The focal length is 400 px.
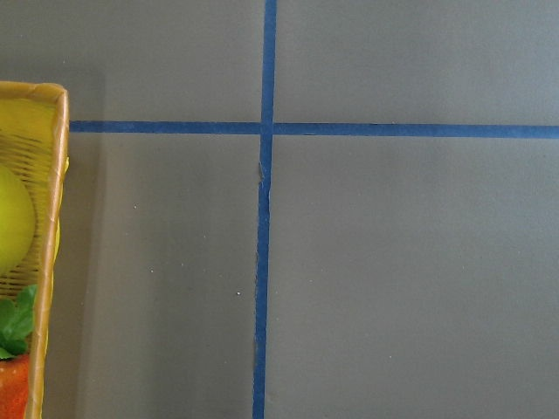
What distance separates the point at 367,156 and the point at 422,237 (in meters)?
0.081

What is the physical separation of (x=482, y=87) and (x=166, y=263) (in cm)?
30.2

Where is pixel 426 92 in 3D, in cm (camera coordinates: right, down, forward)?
(12.0, -9.6, 33.3)

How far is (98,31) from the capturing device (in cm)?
35.1

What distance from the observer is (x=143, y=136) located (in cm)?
34.9

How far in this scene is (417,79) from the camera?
1.094 ft

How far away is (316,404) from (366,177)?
19.7cm

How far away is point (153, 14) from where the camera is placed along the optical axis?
34.8 centimetres

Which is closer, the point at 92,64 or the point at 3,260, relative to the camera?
the point at 3,260

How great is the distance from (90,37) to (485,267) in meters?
0.389

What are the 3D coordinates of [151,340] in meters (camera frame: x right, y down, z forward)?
(-0.112, 0.115, 0.351)

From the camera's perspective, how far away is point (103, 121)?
35.1 centimetres

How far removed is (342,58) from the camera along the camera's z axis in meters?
0.337

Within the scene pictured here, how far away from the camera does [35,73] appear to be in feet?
1.166

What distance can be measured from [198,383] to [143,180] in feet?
0.599

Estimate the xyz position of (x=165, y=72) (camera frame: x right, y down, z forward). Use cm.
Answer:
(-9.9, -11.7, 34.8)

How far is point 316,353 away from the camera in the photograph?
34.3 centimetres

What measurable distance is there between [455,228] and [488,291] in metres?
0.058

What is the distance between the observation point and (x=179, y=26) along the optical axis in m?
0.346
